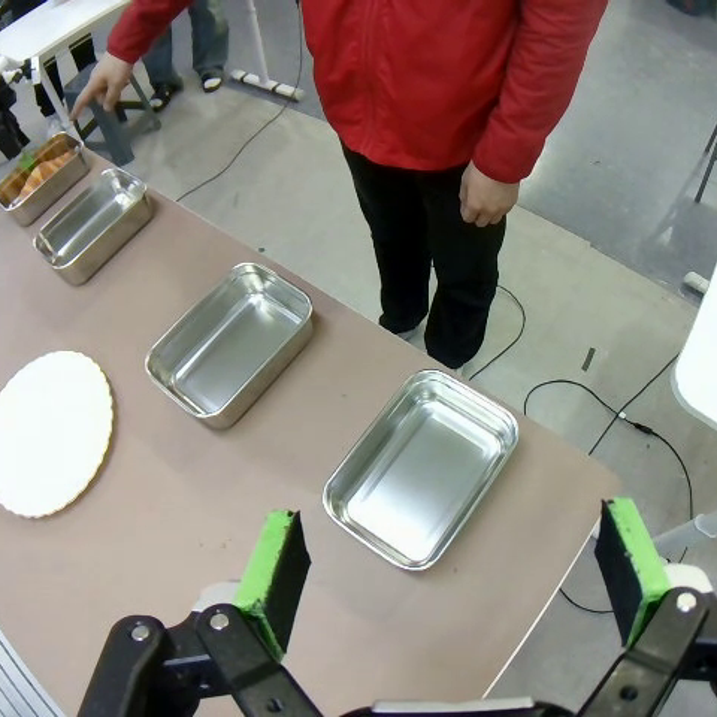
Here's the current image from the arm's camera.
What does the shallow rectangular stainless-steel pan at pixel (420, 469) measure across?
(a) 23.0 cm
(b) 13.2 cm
(b) 13.2 cm
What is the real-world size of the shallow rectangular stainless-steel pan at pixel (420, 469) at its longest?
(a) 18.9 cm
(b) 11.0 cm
(a) 18.9 cm
